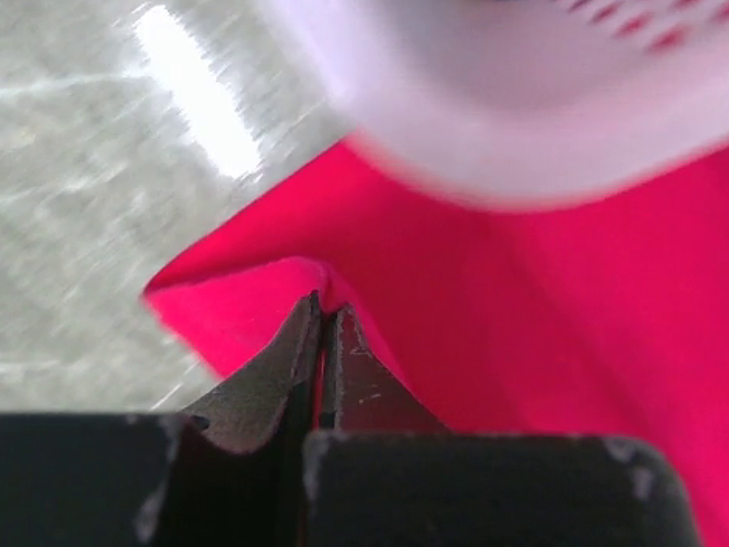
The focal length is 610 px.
1. distance from camera to the surface at column 568, row 137? Answer in inches.
3.7 in, roughly.
2. Find the depth of the surface at column 314, row 310. Answer in inches.
Around 5.4 in.
3. does the camera sit more than 2 in from the surface at column 597, row 153
Write 1 for yes and 0 for no.
1
4. distance from camera to the surface at column 378, row 182? Answer in inches.
That's 8.0 in.
5. Tell me if the surface at column 243, row 499 is farther away than the surface at column 160, row 260. Write 1 for yes and 0 for no.
0
